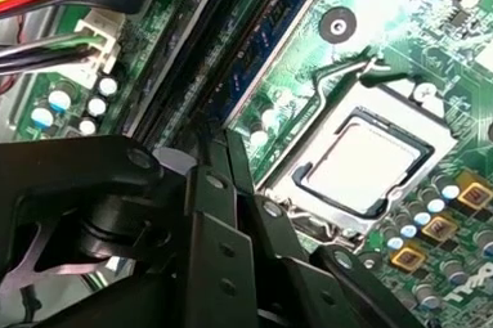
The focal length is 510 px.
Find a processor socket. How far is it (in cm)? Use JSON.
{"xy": [372, 143], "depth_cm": 18.0}
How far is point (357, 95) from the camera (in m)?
0.171
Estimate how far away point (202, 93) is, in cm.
17.5
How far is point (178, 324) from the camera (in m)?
0.076
